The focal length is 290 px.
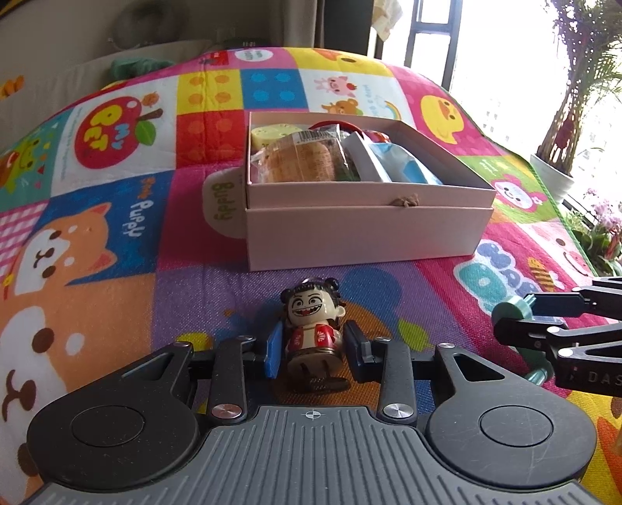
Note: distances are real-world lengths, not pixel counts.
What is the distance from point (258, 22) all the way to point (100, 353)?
4.087 feet

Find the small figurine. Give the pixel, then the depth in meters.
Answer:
(312, 338), 0.123 meters

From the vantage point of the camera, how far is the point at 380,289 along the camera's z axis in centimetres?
20.1

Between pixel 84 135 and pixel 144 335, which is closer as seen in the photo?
pixel 144 335

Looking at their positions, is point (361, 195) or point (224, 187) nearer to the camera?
point (361, 195)

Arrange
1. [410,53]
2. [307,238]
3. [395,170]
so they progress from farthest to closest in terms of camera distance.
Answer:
[410,53], [395,170], [307,238]

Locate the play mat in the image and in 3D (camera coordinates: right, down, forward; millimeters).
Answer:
(128, 311), at (-123, 36, 164)

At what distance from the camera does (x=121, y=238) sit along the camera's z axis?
0.719ft

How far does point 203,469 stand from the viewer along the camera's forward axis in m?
0.04

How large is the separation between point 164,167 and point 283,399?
0.32m

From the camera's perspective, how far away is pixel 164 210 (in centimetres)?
25.5

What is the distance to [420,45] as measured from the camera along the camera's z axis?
2285 mm

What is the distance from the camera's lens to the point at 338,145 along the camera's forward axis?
0.21 m

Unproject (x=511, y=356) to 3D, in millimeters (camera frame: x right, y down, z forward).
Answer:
(139, 69, 159)

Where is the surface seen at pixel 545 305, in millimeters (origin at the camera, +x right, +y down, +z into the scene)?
(164, 34, 153)

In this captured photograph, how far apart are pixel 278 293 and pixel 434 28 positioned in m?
3.10

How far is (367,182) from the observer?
0.17 m

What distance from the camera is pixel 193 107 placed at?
0.35m

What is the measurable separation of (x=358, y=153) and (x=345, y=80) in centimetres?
32.7
